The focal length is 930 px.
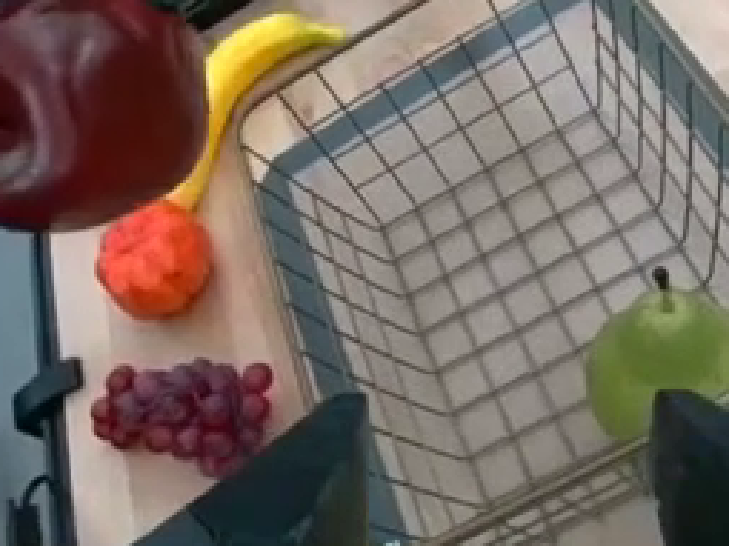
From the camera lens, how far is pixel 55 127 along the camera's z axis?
259 millimetres

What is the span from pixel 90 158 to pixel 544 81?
0.39 meters

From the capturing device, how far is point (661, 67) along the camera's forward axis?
55.9 centimetres

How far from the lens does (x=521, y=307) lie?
0.53 meters

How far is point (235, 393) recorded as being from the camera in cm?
55.1

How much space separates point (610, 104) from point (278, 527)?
531 millimetres

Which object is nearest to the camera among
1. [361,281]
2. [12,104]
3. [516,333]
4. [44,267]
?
[12,104]

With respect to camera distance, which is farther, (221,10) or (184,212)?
(221,10)

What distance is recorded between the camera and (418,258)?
1.890ft

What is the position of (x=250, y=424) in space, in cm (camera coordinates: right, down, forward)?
(-6.7, 9.0, 55.3)

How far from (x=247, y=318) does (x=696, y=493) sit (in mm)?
537

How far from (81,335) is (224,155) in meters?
0.17

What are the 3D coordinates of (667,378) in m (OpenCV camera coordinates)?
(0.131, 0.046, 0.393)

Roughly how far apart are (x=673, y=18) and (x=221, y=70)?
1.074 feet

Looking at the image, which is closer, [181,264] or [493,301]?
[493,301]

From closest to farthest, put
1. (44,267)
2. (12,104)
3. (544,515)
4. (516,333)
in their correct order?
(12,104) → (544,515) → (516,333) → (44,267)

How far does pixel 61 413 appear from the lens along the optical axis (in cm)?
65.6

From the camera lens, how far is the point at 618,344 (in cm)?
40.6

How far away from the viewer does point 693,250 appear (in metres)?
0.49

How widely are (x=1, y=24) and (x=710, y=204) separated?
1.240 ft

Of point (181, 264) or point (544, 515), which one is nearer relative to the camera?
point (544, 515)

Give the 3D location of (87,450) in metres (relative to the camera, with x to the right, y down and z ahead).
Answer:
(-0.184, 0.118, 0.627)

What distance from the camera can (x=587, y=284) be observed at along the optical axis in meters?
0.51
